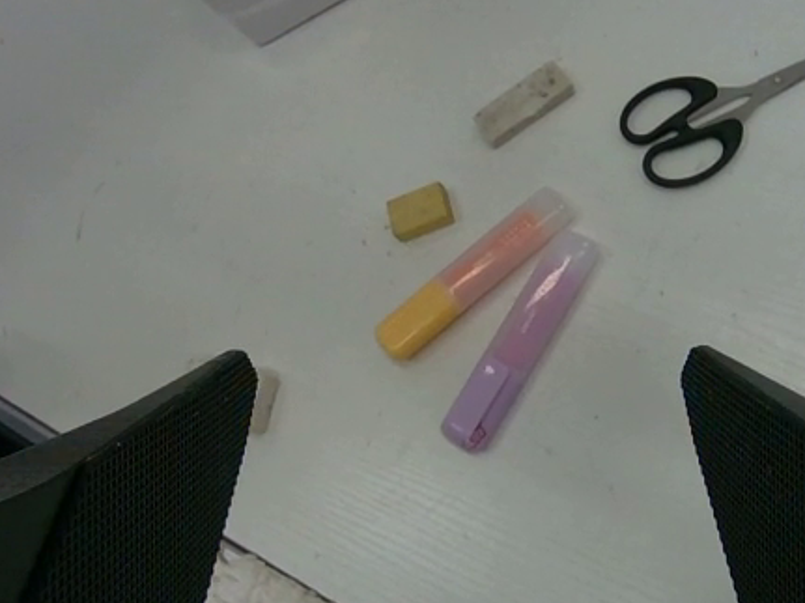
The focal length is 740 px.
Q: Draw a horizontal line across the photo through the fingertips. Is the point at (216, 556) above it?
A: no
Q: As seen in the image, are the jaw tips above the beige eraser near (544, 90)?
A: no
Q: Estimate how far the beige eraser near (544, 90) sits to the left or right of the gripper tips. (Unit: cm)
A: right 3.8cm
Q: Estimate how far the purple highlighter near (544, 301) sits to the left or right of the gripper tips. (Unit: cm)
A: right 3.6cm
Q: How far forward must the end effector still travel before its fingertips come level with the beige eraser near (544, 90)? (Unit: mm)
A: around 241mm
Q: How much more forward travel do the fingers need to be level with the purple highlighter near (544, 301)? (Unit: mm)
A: around 135mm
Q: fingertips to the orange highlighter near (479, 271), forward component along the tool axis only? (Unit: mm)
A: around 152mm
